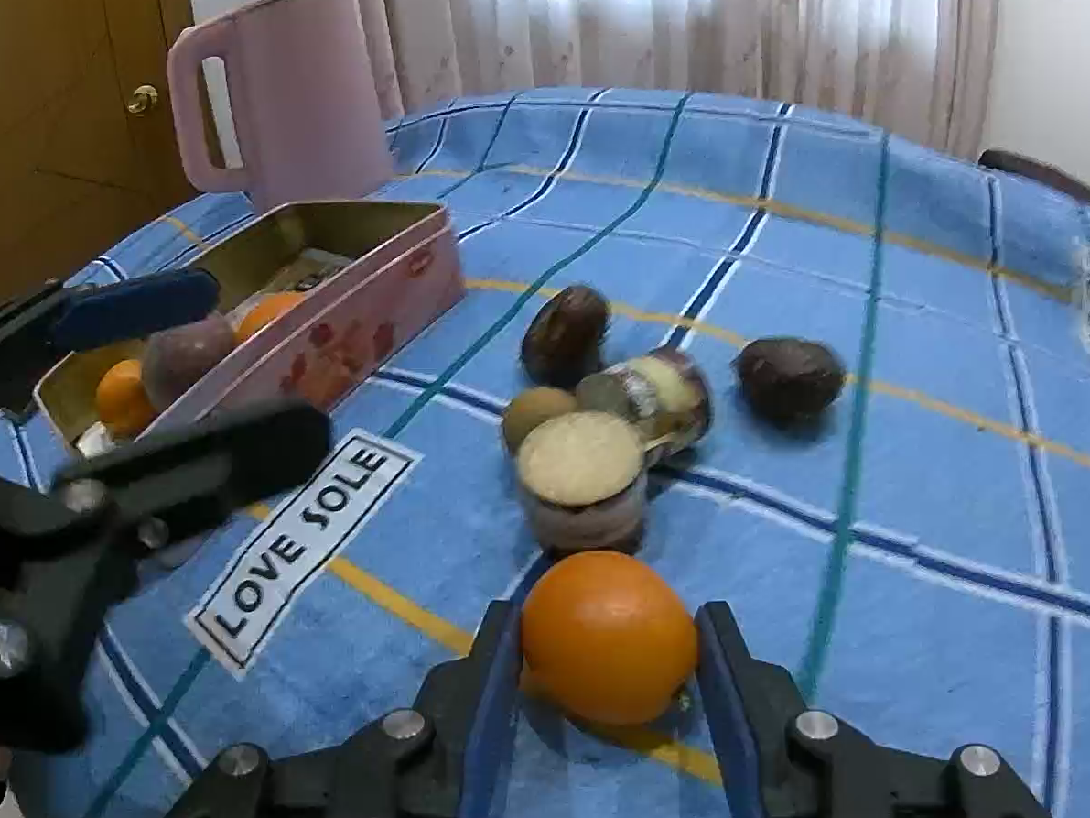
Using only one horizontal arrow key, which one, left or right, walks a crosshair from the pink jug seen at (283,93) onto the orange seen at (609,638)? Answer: Right.
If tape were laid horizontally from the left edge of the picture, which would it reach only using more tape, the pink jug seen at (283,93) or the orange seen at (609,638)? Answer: The orange.
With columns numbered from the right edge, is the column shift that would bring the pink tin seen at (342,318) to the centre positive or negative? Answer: Negative.
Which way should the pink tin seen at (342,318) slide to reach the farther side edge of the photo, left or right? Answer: Right.
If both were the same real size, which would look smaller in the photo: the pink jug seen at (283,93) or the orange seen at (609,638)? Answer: The pink jug.
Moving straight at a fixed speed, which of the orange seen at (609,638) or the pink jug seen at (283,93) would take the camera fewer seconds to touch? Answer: The orange.
